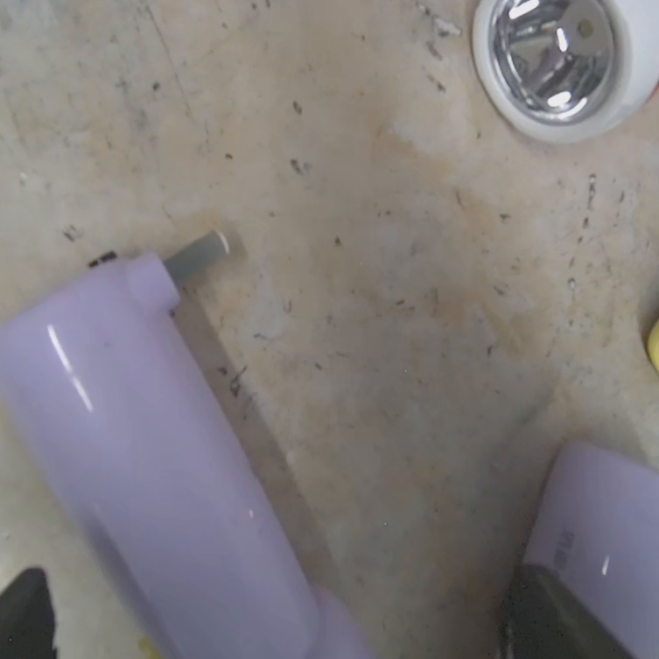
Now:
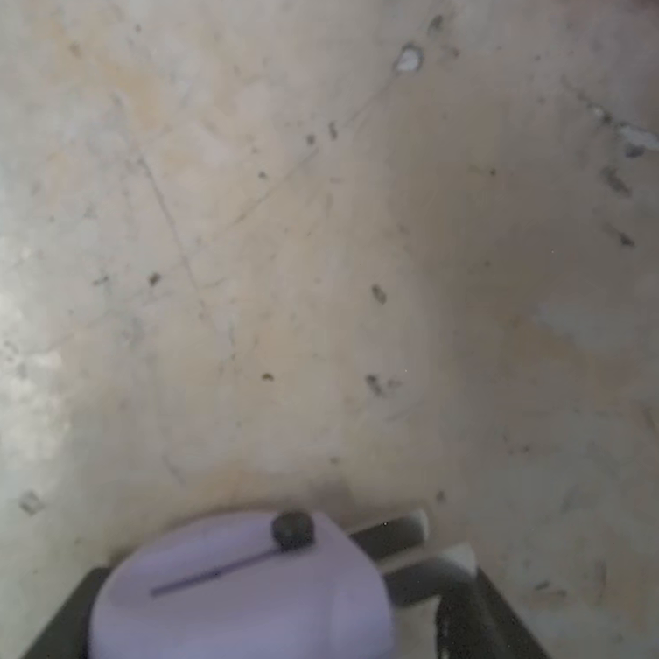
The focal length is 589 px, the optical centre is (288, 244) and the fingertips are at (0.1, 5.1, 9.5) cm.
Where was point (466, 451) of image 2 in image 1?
[351, 212]
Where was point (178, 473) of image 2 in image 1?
[172, 217]
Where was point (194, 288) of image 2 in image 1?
[181, 94]
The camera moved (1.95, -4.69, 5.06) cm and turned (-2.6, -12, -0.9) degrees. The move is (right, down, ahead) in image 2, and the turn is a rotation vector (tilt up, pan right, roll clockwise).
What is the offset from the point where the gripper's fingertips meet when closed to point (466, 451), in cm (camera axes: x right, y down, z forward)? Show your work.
Match in image 1: (351, 212)
Lens distortion: small
With the camera's turn undone = (351, 212) rotated by (2.6, 12, 0.9) degrees = (482, 185)
Disparity in y = 185 - 451 = -266 px
Pixels from centre = 185 - 244 = -59 px
Depth = (focal length · move down - pixels from centre · move ahead) / disparity = (589 · (-4.69) - (-59) · 5.06) / (-266) = (-2762.41 - (-298.54)) / (-266) = -2463.87 / (-266) = 9.3 cm
Right of the camera ≈ 2.8 cm
Down from the camera ≈ 3.0 cm
From the fingertips = (right, down, depth) - fingertips = (2.8, 3.0, 9.3) - (0.1, 5.1, 9.5) = (2.7, -2.1, -0.2) cm
Between the fingers? no
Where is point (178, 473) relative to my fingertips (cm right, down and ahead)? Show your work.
Match in image 1: (172, 217)
Lens distortion: small
With the camera's turn undone = (172, 217) rotated by (2.6, 12, 0.9) degrees = (297, 190)
Disparity in y = 190 - 473 = -283 px
Pixels from centre = 190 - 244 = -54 px
Depth = (focal length · move down - pixels from centre · move ahead) / disparity = (589 · (-4.69) - (-54) · 5.06) / (-283) = (-2762.41 - (-273.24)) / (-283) = -2489.17 / (-283) = 8.8 cm
Right of the camera ≈ -1.6 cm
Down from the camera ≈ 3.2 cm
From the fingertips = (right, down, depth) - fingertips = (-1.6, 3.2, 8.8) - (0.1, 5.1, 9.5) = (-1.7, -1.9, -0.7) cm
Between the fingers? no
